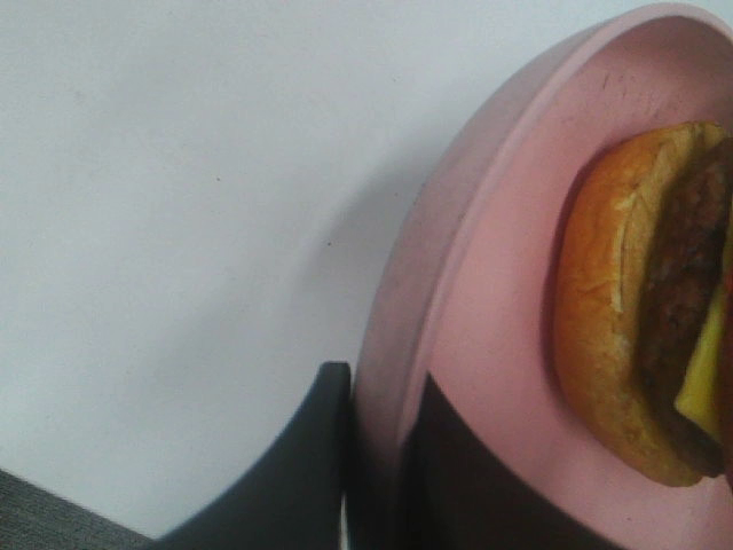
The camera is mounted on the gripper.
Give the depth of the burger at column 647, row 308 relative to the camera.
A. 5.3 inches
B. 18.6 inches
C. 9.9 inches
A
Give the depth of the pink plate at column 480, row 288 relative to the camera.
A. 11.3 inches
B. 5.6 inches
B
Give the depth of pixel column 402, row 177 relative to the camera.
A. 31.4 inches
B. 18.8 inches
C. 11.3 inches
C
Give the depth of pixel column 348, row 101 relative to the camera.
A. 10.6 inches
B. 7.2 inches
A
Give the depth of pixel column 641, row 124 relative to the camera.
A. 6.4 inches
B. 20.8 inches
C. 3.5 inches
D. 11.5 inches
A
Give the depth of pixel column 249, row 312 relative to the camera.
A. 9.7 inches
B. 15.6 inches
A
